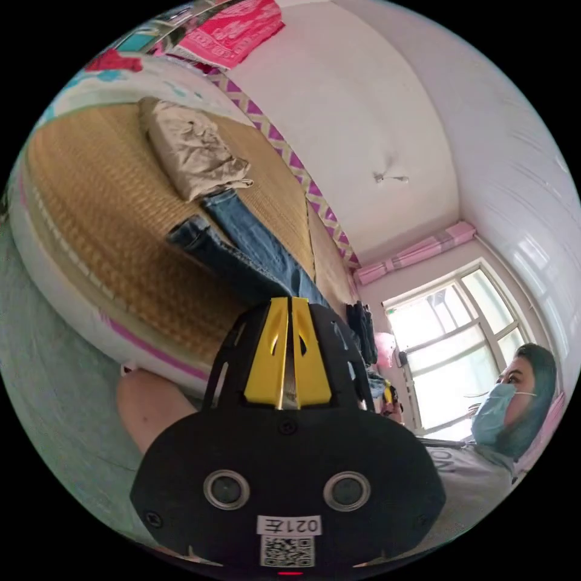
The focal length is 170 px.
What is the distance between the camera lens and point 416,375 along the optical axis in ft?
6.38

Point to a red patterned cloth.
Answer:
(233, 31)

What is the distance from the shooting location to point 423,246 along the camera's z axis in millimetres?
2539

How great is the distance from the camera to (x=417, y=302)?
249.5 cm

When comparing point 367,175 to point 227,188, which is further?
point 367,175

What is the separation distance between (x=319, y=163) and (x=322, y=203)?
0.63 metres

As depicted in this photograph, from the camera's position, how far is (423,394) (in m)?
1.73

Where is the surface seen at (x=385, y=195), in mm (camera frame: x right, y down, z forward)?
(1545, -1647, 2279)

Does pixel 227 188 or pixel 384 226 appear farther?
pixel 384 226

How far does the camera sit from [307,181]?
86.99 inches

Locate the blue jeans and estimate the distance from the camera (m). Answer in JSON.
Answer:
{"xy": [254, 245], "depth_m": 0.546}

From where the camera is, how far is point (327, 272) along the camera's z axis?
4.563ft

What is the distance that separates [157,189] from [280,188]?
1.09 meters

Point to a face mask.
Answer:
(492, 414)

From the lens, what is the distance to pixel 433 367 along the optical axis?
1.85 m

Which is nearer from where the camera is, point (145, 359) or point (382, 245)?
point (145, 359)

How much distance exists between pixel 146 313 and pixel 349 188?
9.497ft

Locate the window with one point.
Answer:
[459,344]

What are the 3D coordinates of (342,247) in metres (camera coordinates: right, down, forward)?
(0.957, -0.916, 3.064)

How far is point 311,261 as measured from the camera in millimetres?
1065

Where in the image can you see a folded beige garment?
[190, 151]

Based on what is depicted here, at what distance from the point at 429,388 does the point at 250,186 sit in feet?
9.86

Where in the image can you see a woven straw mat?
(102, 200)
